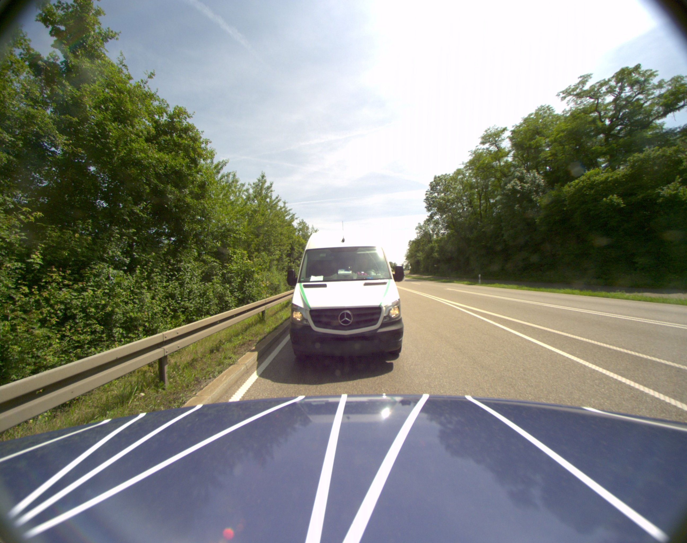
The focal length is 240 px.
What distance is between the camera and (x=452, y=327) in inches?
288

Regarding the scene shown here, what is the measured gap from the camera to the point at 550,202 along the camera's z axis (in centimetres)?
2055

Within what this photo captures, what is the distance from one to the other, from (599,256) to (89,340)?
28835 millimetres

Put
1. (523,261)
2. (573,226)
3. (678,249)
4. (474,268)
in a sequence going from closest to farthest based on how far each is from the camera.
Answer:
(678,249) < (573,226) < (523,261) < (474,268)

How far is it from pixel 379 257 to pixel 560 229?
80.5 feet

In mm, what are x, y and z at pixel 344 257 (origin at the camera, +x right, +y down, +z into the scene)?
(2, -339, 5018)

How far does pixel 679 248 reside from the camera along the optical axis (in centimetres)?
1462

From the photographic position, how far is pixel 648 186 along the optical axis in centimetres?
1647

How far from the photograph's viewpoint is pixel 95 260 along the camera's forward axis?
4830 mm

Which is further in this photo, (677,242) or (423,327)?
(677,242)

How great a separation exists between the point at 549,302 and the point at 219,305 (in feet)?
50.1

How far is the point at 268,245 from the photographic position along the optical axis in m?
15.5

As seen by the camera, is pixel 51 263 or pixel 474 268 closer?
pixel 51 263

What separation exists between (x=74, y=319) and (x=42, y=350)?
44.5 inches

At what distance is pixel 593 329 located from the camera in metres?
6.68

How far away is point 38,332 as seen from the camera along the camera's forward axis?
3.84 meters

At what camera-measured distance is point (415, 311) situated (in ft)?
34.0

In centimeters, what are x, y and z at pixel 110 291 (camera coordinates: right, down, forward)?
(-445, 33, 458)

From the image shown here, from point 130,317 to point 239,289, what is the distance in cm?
477

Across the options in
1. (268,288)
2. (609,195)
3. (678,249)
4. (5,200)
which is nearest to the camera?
(5,200)

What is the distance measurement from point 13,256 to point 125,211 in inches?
66.1

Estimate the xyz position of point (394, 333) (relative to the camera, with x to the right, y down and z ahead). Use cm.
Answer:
(78, 92, 379)

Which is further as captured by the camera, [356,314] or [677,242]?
[677,242]
